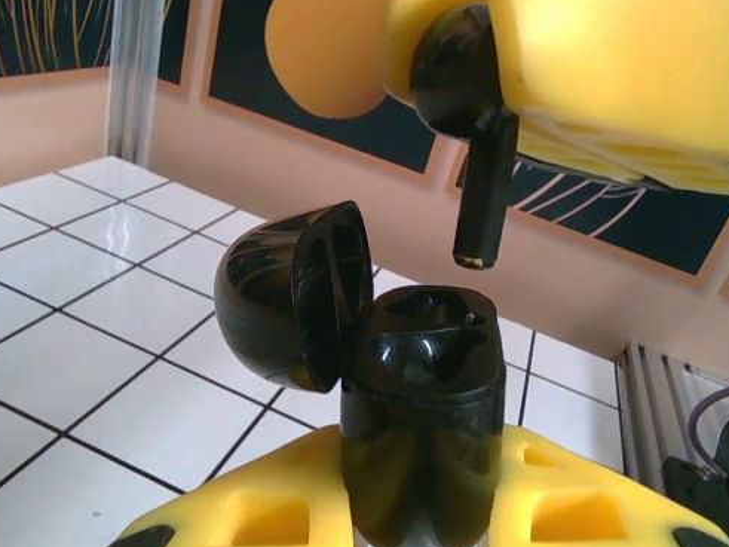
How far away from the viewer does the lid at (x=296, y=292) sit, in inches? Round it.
3 in
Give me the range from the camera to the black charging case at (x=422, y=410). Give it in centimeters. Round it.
6 cm
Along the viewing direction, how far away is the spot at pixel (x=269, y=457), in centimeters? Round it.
8 cm
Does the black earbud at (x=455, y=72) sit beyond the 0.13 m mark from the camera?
no
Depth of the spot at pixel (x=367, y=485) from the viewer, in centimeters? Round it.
7 cm
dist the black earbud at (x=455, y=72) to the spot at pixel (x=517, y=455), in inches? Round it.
2 in
